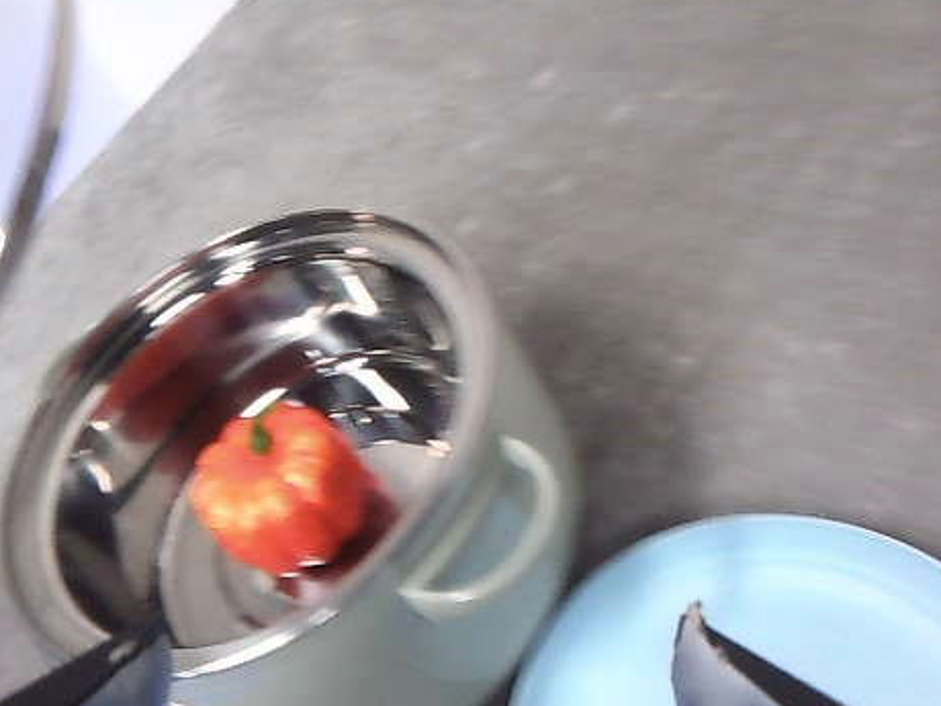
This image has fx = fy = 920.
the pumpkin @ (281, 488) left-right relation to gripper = Left
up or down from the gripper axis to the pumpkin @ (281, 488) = Down
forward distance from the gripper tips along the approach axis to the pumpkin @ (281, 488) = 254mm
